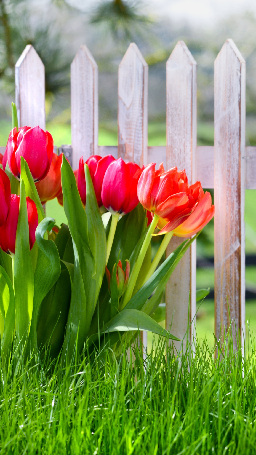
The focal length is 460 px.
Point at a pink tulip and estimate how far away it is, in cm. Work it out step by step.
Position in the image: (29, 151)
Opposite edges: (21, 128), (39, 179)
Apparent size = sqrt((39 - 21)**2 + (179 - 128)**2) = 54 px
True size ~ 7.3 cm
Distance = focal length * true size / apparent size = 460 * 7.3 / 54 = 62.2 cm
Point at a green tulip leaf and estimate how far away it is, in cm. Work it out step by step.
Position in the image: (81, 257)
Opposite edges: (64, 156), (81, 347)
Apparent size = sqrt((81 - 64)**2 + (347 - 156)**2) = 192 px
True size ~ 25.2 cm
Distance = focal length * true size / apparent size = 460 * 25.2 / 192 = 60.4 cm
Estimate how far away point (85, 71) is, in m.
0.921
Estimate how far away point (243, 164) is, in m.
0.896
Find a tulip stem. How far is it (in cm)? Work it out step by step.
Position in the image: (139, 261)
Opposite edges: (121, 309), (156, 215)
Apparent size = sqrt((156 - 121)**2 + (309 - 215)**2) = 100 px
True size ~ 14.1 cm
Distance = focal length * true size / apparent size = 460 * 14.1 / 100 = 64.9 cm
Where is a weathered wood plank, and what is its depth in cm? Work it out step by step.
Position in the image: (181, 159)
Opposite edges: (179, 345), (181, 41)
Apparent size = sqrt((181 - 179)**2 + (345 - 41)**2) = 304 px
True size ~ 59.9 cm
Distance = focal length * true size / apparent size = 460 * 59.9 / 304 = 90.6 cm
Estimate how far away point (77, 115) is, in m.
0.934
